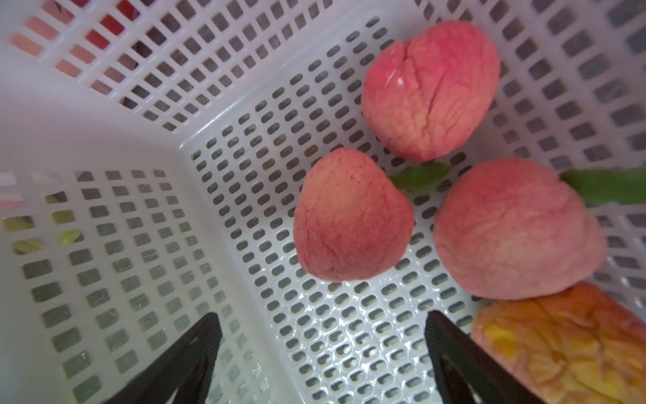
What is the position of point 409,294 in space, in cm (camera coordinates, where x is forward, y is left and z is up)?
(15.2, -6.1, -6.0)

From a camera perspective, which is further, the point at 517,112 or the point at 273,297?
the point at 273,297

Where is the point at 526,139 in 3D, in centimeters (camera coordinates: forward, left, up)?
(11.7, -10.7, 2.8)

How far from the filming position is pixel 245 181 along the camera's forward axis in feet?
0.565

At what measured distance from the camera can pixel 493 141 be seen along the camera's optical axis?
132mm

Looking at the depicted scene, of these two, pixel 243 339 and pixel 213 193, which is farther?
pixel 213 193

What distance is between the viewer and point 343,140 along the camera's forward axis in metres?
0.160

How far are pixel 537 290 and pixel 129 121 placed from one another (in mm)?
232

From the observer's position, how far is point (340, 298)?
0.160 metres

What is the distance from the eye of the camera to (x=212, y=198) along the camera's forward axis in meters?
0.177

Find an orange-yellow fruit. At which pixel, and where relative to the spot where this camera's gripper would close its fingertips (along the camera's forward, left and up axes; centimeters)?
(559, 346), offset (-0.6, -9.4, -0.4)

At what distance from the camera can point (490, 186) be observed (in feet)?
0.325

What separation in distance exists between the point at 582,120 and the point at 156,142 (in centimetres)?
23.7

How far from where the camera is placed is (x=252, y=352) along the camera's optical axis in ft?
0.515

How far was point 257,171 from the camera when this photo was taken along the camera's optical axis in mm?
171

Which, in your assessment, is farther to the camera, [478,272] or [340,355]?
[340,355]

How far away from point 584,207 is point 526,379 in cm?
6.9

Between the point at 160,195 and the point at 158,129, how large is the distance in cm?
4.3
